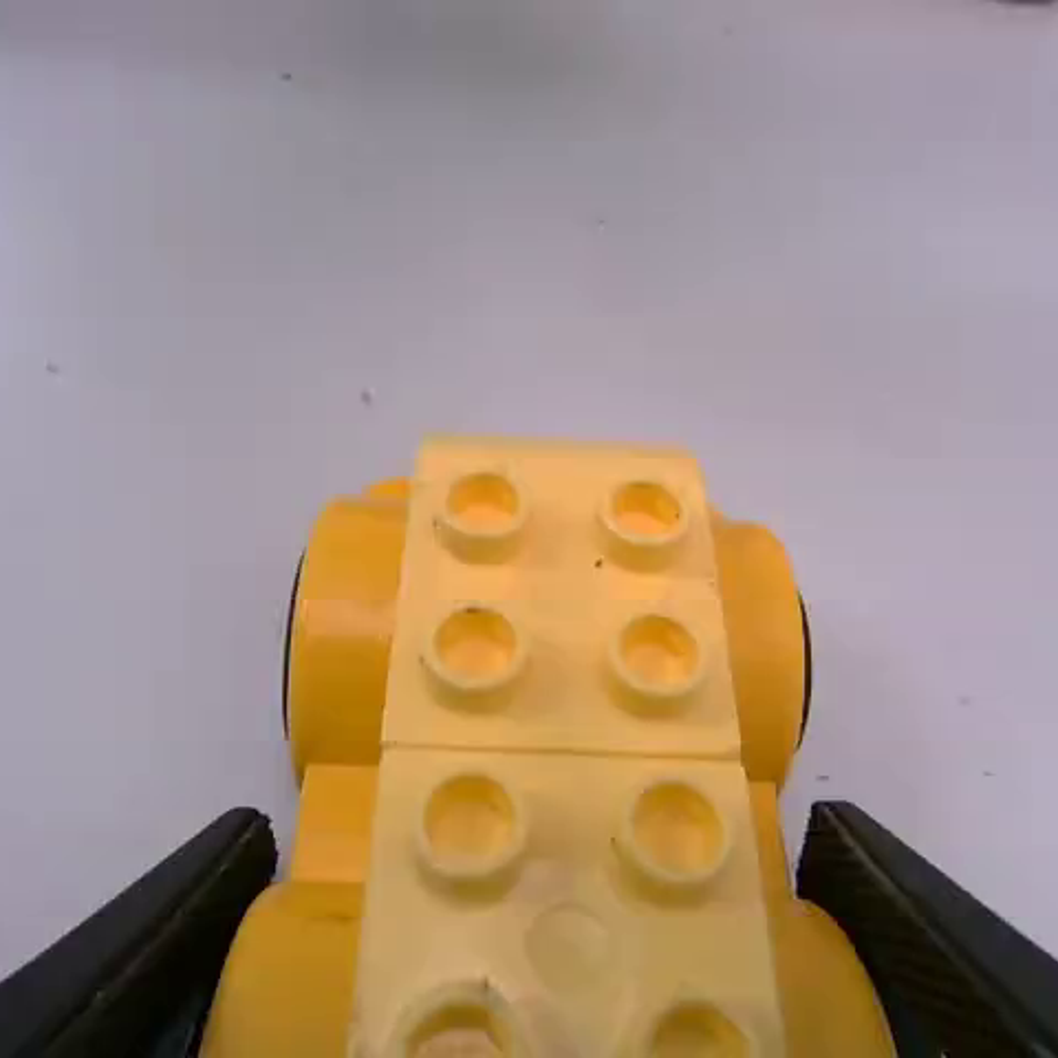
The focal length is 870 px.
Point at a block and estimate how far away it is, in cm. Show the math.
Pixel: (565, 904)
Edge pixels: (366, 902), (761, 902)
Apparent size = 761 - 366 = 395 px
Real size: about 3.2 cm
Distance = focal length * real size / apparent size = 870 * 3.2 / 395 = 7.0 cm
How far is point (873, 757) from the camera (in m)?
0.120
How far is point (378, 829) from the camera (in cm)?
7.1
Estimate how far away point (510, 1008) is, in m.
0.063
